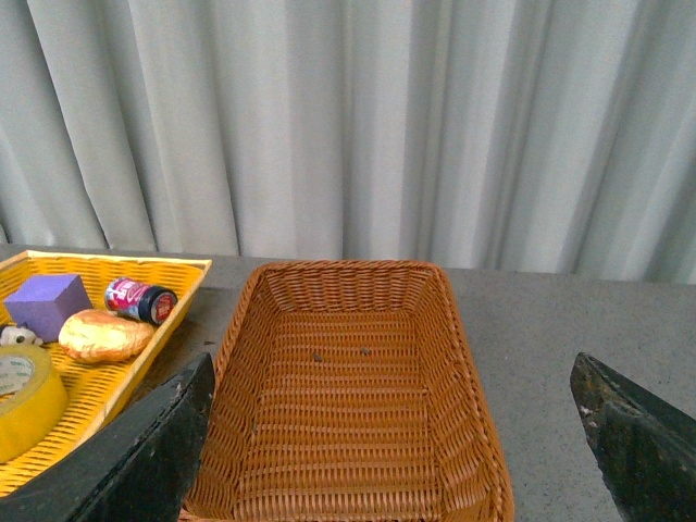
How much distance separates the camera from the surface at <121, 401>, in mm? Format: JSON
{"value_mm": 388}
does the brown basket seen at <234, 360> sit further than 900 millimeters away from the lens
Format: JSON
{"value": false}
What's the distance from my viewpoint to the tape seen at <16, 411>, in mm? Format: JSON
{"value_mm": 375}
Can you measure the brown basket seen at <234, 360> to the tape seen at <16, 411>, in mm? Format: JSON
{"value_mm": 188}
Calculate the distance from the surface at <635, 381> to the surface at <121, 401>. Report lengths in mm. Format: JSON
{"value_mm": 530}
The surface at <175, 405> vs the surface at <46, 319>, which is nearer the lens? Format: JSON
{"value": "surface at <175, 405>"}
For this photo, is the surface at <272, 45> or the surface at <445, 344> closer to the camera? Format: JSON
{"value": "surface at <445, 344>"}
